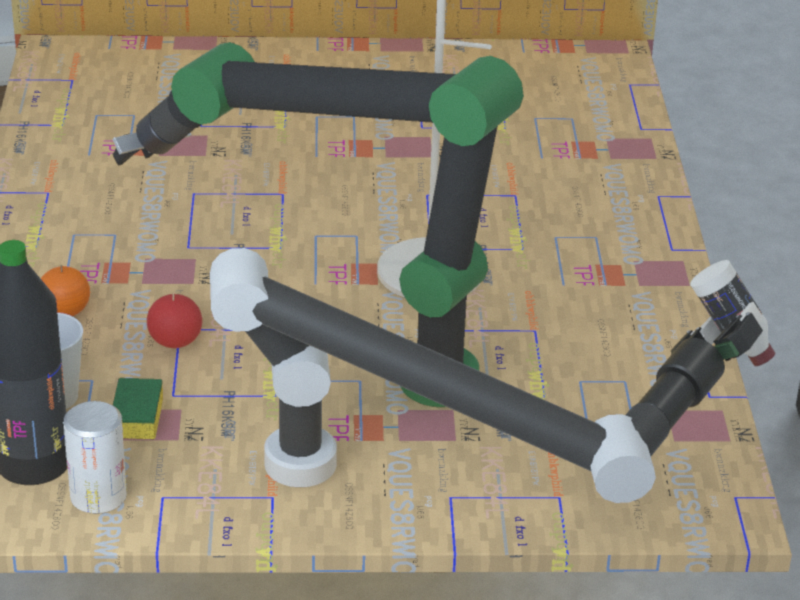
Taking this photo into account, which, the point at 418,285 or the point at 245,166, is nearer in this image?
the point at 418,285

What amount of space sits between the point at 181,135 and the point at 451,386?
0.610 m

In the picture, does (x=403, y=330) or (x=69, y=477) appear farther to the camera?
(x=403, y=330)

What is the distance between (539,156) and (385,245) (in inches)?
13.62

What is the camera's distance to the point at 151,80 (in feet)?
10.615

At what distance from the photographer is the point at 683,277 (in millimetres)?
2809

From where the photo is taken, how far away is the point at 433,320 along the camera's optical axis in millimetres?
2500

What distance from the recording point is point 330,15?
334.9 cm

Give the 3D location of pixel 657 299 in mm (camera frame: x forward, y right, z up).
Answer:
(2763, 352, 1)

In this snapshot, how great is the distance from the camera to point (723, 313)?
235.6 cm

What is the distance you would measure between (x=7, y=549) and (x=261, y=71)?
65.5 centimetres

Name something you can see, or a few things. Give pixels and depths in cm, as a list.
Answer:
- bottle (29, 374): 231.6 cm
- sponge (139, 406): 248.8 cm

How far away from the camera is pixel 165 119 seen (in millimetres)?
2601

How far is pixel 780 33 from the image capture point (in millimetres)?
4835

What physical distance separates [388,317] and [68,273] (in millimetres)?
428

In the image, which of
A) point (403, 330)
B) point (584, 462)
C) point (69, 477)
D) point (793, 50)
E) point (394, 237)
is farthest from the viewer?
point (793, 50)

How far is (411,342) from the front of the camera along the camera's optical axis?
2246mm

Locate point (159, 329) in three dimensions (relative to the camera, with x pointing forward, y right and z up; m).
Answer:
(2.604, -0.310, -0.038)
